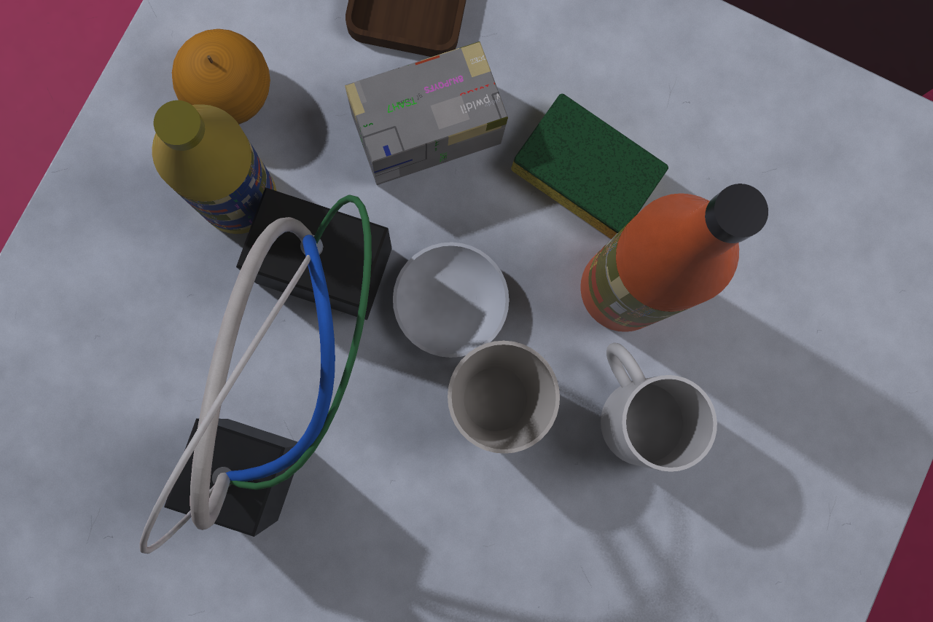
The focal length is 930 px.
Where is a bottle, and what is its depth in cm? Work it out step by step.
Location: (670, 257)
Opposite edges: (652, 201), (697, 304)
Span in the image = √((697 − 652)² + (304 − 201)²) = 112 px
Actual span ≈ 7.4 cm
Distance = focal length × actual span ÷ span in the image = 930 × 7.4 ÷ 112 = 61.4 cm
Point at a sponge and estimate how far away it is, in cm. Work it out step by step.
Location: (588, 167)
Opposite edges: (562, 205), (614, 129)
Span in the image = √((614 − 562)² + (205 − 129)²) = 92 px
Actual span ≈ 7.7 cm
Distance = focal length × actual span ÷ span in the image = 930 × 7.7 ÷ 92 = 77.8 cm
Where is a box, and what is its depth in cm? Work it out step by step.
Location: (427, 112)
Opposite edges: (359, 135), (497, 89)
Span in the image = √((497 − 359)² + (135 − 89)²) = 145 px
Actual span ≈ 11.6 cm
Distance = focal length × actual span ÷ span in the image = 930 × 11.6 ÷ 145 = 74.4 cm
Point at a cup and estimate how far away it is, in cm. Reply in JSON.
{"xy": [504, 397], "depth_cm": 78.8}
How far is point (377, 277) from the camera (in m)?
0.76
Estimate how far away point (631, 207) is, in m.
0.78
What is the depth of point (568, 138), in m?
0.79
